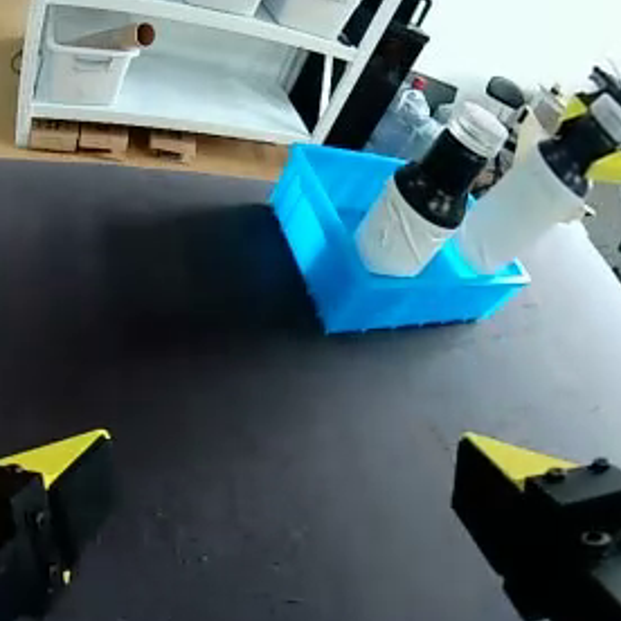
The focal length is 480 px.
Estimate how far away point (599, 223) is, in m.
2.25
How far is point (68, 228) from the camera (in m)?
0.35
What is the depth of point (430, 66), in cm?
220.3
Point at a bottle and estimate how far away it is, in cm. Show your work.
Pixel: (419, 210)
Edge pixels: (401, 168), (462, 218)
Span in pixels = sqrt((462 - 401)^2 + (218 - 168)^2) = 79 px
Actual span: about 5.8 cm
Depth = focal length * actual span / span in pixels = 480 * 5.8 / 79 = 35.2 cm
